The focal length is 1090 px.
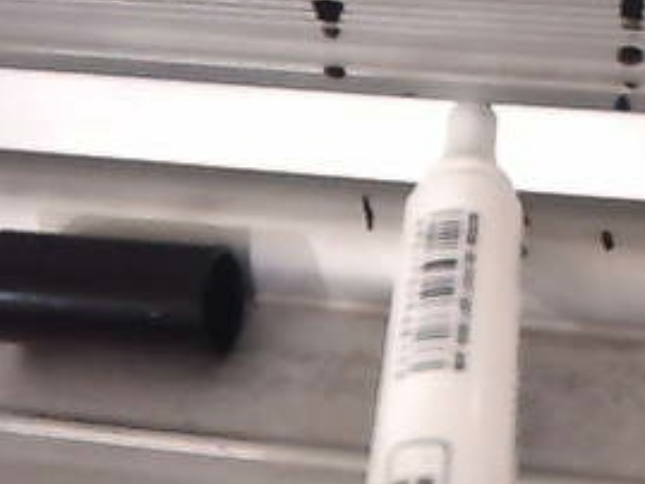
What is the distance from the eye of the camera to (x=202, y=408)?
5.63 inches

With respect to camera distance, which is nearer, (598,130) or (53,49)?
(598,130)

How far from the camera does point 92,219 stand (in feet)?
0.54

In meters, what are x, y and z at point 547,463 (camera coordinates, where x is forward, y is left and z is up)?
(0.126, -0.026, -0.026)

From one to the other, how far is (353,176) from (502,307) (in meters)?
0.04

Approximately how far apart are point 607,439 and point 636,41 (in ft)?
0.15

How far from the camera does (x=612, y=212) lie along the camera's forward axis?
0.460 feet

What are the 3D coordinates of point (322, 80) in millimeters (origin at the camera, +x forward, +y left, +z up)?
(144, 0, 20)

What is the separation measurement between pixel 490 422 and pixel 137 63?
2.86 inches

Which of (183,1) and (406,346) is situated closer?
(406,346)

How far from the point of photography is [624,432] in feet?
0.42

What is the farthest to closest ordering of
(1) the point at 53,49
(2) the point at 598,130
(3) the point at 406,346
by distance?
(1) the point at 53,49 > (2) the point at 598,130 > (3) the point at 406,346

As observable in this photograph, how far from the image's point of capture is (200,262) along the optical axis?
0.476ft

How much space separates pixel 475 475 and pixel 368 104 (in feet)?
0.19

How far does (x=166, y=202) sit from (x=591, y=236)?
0.196 ft

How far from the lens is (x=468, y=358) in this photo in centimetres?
11.1

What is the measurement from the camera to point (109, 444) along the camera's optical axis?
0.466ft

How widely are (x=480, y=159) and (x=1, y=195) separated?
0.247ft

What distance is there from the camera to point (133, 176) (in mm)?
165

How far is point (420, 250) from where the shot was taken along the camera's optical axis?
12.3 cm

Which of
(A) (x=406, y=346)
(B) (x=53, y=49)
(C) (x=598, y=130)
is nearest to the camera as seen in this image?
(A) (x=406, y=346)

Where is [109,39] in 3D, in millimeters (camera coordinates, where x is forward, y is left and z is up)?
(152, 27, 26)
